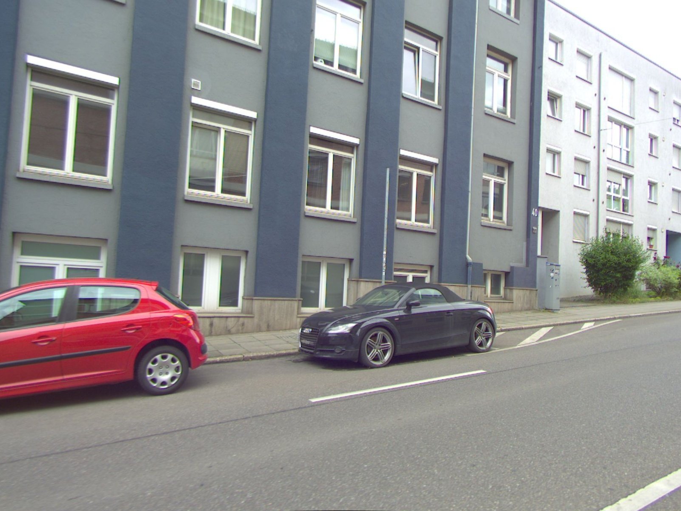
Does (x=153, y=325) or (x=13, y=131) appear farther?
(x=13, y=131)

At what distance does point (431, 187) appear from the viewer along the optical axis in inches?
525

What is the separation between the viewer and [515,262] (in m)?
15.1

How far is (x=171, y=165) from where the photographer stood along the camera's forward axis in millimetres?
9204

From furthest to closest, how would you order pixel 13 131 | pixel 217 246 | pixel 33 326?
pixel 217 246 → pixel 13 131 → pixel 33 326

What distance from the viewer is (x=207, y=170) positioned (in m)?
9.99

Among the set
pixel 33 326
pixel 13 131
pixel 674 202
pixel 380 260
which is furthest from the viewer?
pixel 674 202

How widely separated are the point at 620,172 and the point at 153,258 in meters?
25.6

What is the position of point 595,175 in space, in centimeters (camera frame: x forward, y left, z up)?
(2230, -1361, 412)

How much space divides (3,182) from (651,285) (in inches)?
1035

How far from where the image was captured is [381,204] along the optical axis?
11869 millimetres

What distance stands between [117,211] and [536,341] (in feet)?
30.0

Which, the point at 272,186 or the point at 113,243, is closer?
the point at 113,243

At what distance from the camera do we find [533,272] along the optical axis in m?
15.5

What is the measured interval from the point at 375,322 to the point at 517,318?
23.8ft

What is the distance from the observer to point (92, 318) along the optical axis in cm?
505

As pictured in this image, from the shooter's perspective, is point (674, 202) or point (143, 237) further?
point (674, 202)

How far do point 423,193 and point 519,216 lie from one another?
12.2 ft

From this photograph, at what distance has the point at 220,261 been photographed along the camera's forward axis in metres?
10.4

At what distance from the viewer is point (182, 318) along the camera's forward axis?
18.5 ft

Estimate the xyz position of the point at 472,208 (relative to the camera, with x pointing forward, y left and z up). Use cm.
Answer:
(1412, -446, 151)

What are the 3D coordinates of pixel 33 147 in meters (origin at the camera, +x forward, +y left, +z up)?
(13.72, 9.99, 3.37)

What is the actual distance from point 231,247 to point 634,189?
24.8 m
